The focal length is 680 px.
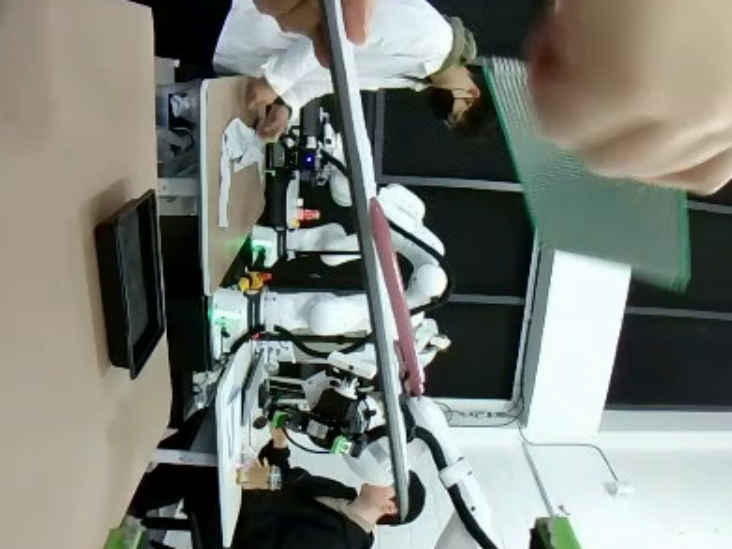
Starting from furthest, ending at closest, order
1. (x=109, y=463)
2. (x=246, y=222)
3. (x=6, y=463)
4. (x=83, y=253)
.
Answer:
(x=246, y=222) → (x=109, y=463) → (x=83, y=253) → (x=6, y=463)

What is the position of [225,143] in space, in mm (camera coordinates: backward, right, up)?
(-1931, -405, 387)

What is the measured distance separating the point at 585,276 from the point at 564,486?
60.68 inches

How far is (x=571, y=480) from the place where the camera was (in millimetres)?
4706

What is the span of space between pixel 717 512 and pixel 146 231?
4.840m

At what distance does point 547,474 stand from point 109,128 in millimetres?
4713

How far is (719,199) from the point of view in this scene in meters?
4.851

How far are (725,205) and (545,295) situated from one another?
66.57 inches

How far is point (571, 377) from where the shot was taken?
5074 millimetres

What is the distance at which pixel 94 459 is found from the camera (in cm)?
65.6

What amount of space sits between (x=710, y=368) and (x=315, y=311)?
180.78 inches

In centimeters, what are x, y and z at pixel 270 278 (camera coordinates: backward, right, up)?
(-240.2, -33.9, -1.1)

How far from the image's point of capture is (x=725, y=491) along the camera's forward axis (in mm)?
4531

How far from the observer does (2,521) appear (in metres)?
0.441

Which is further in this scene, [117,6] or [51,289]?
[117,6]

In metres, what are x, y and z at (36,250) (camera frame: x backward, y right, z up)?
(-0.522, -0.274, 0.025)

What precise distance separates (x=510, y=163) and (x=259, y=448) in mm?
3102

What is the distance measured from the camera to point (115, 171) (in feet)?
2.345

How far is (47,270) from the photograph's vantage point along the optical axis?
0.546 meters

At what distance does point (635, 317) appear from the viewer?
5175 mm

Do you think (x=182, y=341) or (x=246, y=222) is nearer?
(x=182, y=341)

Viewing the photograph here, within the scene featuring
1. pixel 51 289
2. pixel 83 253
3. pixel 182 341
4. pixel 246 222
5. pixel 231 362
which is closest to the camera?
pixel 51 289
